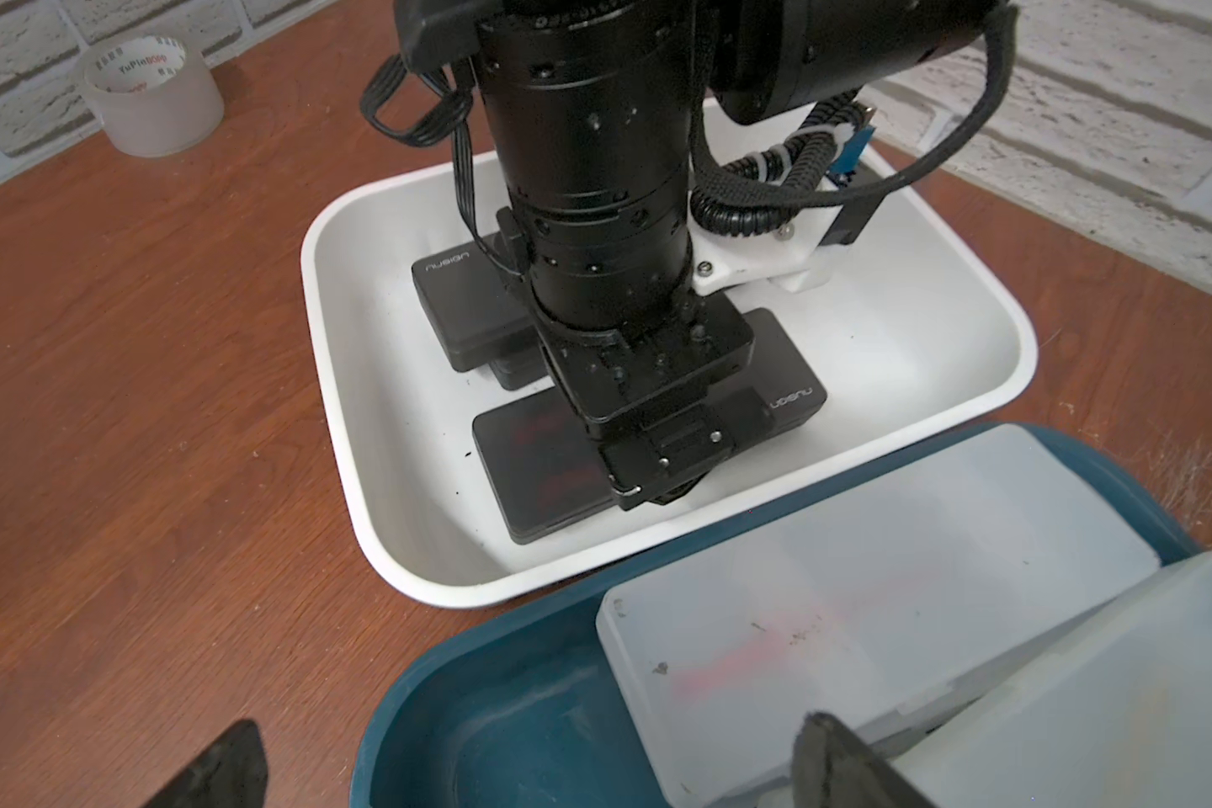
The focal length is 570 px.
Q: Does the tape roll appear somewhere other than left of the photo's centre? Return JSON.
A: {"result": "no"}
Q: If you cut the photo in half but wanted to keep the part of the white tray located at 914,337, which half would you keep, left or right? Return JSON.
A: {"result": "right"}
